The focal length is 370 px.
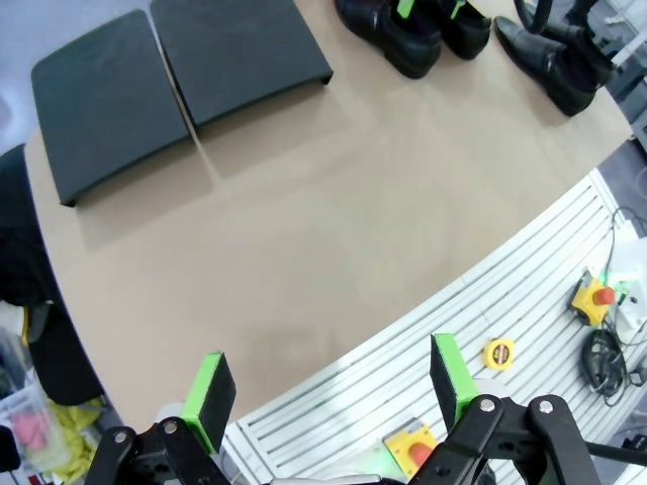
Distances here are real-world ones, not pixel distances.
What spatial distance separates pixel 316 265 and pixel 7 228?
798 mm

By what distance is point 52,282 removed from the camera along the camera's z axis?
0.788m

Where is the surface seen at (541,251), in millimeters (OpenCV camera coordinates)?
(463, 5, 696)

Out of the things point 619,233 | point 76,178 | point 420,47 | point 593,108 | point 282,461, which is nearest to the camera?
point 76,178

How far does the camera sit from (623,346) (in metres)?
0.661

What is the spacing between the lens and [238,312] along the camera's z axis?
477mm

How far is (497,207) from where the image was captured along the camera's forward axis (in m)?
0.552

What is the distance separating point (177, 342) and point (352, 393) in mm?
313

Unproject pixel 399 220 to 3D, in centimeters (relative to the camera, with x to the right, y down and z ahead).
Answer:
(10.9, -4.1, 52.8)

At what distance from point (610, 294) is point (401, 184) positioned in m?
0.499

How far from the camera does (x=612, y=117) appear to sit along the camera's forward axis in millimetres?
644

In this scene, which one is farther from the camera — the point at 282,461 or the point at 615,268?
the point at 615,268

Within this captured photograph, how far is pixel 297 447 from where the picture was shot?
0.575 m

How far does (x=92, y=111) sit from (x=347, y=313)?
46.3 cm

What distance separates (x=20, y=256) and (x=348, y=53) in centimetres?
91.9

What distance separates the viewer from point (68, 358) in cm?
86.9

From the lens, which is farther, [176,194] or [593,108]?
[593,108]

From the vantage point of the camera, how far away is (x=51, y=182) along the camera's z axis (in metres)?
0.477

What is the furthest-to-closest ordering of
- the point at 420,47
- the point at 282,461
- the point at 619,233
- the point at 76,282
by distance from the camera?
the point at 619,233, the point at 282,461, the point at 420,47, the point at 76,282

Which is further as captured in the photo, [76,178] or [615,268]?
[615,268]

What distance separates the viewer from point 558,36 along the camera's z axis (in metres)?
0.609

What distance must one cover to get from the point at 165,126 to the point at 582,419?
99.4 centimetres

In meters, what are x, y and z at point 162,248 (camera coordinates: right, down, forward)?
(-0.229, -0.001, 0.482)
